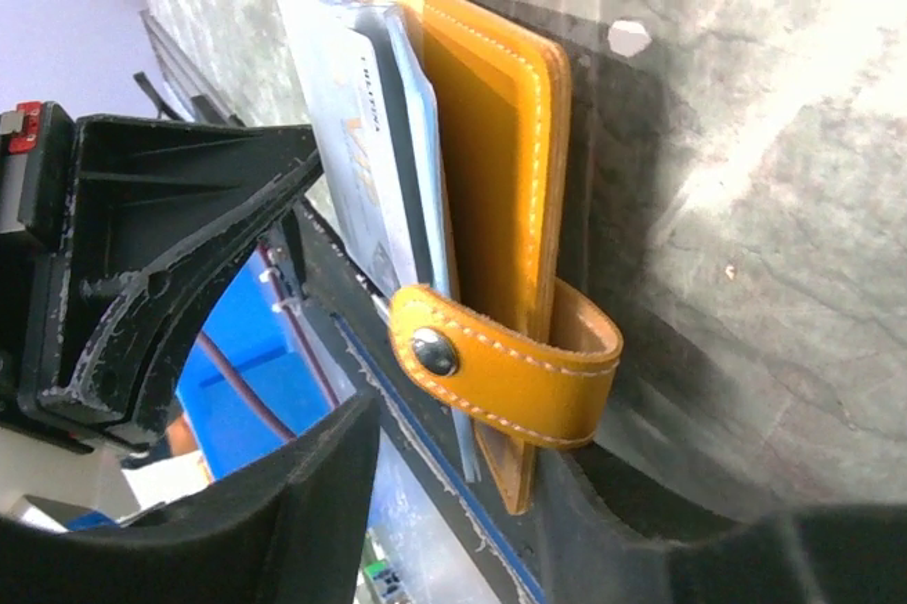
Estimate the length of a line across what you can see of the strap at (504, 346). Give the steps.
True size ≈ 3.8 cm
Edge pixels: (392, 307), (610, 384)
Size in the image = √((610 - 392)² + (384 - 307)²) = 231 px
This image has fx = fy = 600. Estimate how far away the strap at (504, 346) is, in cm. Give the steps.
Distance from the camera = focal length · true size / size in the image = 600 · 3.8 / 231 = 9.9 cm
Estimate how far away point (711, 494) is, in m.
0.117
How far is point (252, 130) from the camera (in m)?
0.214
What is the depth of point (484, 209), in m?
0.109
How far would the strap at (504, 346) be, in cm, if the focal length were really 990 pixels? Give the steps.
Distance from the camera = focal length · true size / size in the image = 990 · 3.8 / 231 = 16.3 cm
